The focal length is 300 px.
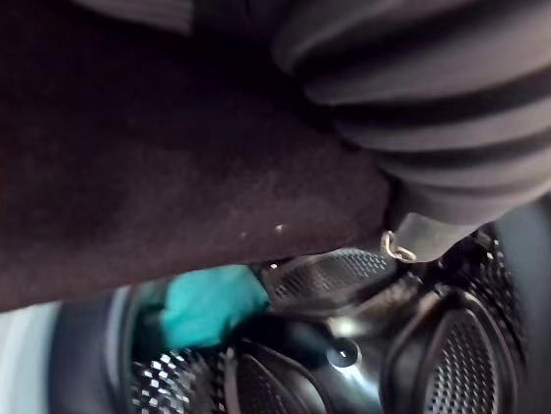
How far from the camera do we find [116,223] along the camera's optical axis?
6.6 cm

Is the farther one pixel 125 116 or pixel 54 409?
pixel 54 409

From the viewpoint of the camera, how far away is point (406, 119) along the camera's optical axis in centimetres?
6.1

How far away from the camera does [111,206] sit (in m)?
0.064

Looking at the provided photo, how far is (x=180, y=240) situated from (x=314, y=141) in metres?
0.042

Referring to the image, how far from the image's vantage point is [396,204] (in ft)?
0.268

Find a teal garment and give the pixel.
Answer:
(210, 307)

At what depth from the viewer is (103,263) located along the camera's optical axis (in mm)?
70

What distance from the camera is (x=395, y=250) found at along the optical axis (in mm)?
93

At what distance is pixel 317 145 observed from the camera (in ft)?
0.251

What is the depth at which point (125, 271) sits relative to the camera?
73 millimetres

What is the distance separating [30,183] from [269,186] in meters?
0.047

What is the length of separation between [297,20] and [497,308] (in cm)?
17.6

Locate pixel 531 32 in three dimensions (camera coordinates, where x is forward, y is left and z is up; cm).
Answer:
(4.3, -3.9, 2.7)

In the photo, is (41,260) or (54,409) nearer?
(41,260)

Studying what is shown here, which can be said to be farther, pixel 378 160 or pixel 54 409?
pixel 54 409

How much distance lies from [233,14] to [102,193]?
0.148 ft

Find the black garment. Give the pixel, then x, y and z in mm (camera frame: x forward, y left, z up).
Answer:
(145, 160), at (65, 27, 10)

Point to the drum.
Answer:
(440,357)

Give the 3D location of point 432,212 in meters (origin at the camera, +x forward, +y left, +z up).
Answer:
(0.076, -0.041, -0.001)
